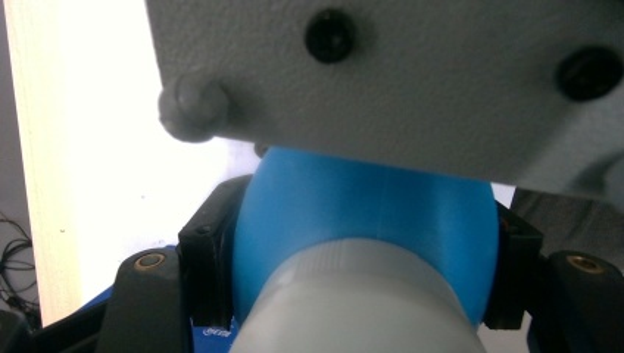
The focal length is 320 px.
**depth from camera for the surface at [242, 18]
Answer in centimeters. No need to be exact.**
roughly 4 centimeters

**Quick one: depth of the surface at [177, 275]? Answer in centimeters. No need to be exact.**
roughly 7 centimeters

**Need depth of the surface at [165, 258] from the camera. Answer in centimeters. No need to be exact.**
roughly 7 centimeters

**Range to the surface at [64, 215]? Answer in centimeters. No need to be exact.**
roughly 42 centimeters

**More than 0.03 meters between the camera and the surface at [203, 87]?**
yes

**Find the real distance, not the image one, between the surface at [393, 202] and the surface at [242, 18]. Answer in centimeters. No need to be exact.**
roughly 5 centimeters

